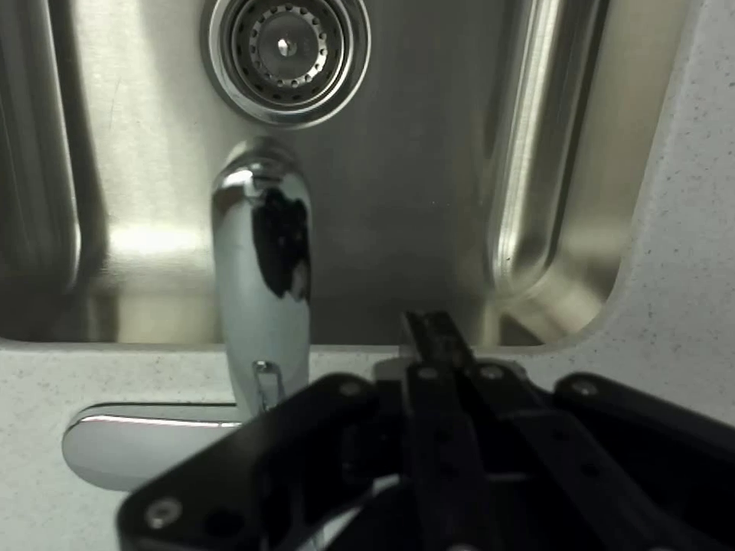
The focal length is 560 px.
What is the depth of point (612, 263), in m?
0.334
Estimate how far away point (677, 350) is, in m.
0.334
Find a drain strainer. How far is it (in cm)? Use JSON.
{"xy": [289, 44], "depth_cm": 41.4}
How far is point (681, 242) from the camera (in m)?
0.306
